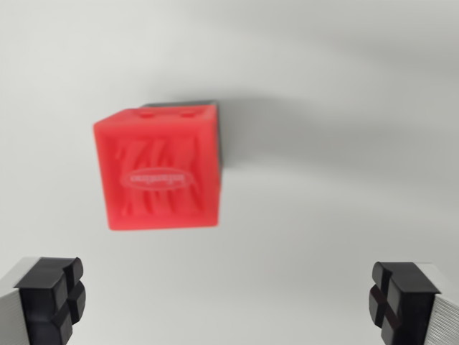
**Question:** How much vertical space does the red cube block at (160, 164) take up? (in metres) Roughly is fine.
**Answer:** 0.11

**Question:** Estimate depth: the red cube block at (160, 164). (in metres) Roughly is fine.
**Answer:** 0.17

